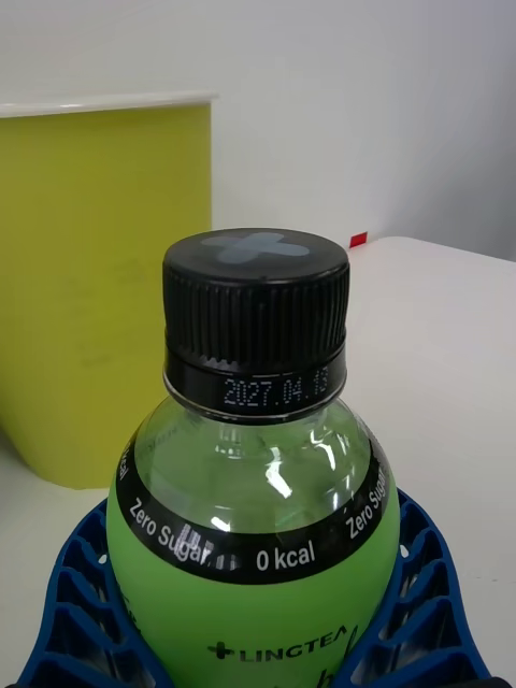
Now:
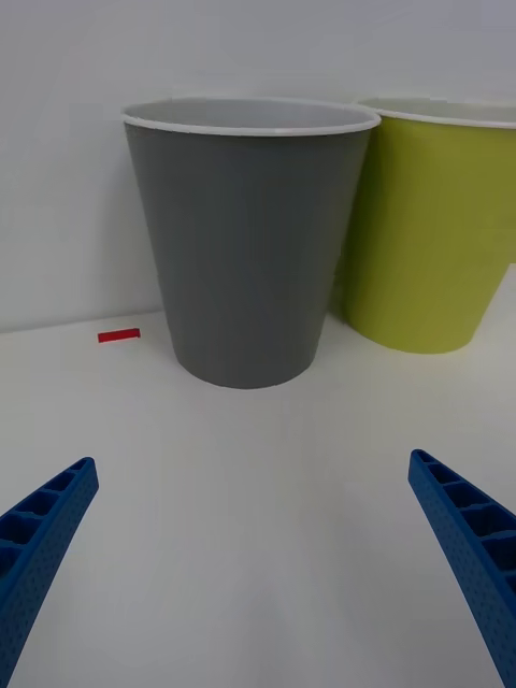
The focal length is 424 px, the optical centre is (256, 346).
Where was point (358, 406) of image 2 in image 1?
out of view
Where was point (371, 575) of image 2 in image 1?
out of view
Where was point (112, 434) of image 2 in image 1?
out of view
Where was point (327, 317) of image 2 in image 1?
out of view
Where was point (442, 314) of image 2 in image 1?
[121, 428]
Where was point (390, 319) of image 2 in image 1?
[53, 454]
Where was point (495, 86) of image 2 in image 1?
[141, 78]
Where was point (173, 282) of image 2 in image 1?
out of view
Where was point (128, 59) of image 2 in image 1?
out of view
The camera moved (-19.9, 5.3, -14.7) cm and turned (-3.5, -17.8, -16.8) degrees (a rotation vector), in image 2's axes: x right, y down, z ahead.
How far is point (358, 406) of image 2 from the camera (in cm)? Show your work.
In image 1: out of view, so can't triangulate
Estimated depth ~ 39.1 cm
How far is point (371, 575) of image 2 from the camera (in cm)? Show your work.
In image 1: out of view, so can't triangulate
Estimated depth ~ 26.2 cm
